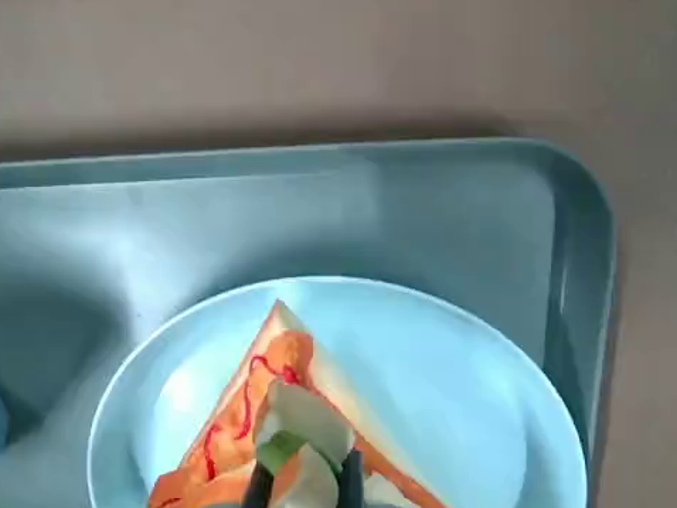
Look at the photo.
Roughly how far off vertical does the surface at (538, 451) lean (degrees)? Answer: 62°
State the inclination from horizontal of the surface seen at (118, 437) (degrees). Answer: 43°
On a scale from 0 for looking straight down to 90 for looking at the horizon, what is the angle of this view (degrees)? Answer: 18°
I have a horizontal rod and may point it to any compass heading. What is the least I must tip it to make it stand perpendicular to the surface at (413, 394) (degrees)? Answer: 88°
